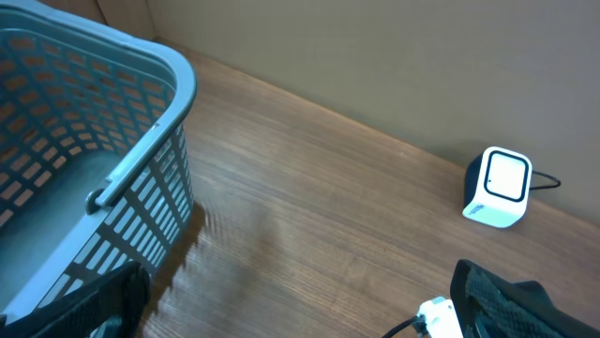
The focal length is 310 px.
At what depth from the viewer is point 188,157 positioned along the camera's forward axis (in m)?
0.579

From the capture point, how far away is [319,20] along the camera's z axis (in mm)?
541

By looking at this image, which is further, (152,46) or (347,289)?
(347,289)

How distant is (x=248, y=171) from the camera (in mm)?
575

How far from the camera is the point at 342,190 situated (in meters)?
0.574

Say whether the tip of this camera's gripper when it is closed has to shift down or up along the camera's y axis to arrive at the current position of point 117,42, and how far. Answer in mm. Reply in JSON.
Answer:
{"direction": "up", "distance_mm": 168}

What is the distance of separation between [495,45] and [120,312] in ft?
1.794

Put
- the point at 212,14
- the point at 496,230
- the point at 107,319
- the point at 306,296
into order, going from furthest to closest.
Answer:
the point at 212,14 → the point at 496,230 → the point at 306,296 → the point at 107,319

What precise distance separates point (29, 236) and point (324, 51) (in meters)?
0.570

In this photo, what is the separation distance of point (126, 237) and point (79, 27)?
230mm

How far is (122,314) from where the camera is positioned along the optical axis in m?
0.084

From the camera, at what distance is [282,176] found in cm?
57.8

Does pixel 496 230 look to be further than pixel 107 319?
Yes

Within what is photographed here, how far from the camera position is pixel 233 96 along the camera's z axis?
0.672m

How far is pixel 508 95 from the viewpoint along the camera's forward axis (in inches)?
19.50

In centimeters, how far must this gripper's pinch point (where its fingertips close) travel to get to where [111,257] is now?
26.9

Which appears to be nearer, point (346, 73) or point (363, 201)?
point (363, 201)

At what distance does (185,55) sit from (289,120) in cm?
31.3

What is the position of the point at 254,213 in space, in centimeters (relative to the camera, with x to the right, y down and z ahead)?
(-8.0, 7.6, 53.1)

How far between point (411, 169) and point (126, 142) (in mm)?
519

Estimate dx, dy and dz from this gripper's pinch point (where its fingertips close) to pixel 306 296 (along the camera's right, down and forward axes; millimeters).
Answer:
(10, 161, 373)

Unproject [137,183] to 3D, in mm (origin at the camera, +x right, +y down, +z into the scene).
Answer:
(-152, 13, 282)

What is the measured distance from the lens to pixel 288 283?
1.561ft

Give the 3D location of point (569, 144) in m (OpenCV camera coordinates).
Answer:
(0.459, -0.044, 0.512)

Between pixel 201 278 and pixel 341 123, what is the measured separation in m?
0.410

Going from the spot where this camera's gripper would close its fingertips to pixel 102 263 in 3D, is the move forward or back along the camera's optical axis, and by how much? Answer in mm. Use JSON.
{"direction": "forward", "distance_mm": 183}

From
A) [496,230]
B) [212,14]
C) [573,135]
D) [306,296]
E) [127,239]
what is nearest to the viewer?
[127,239]
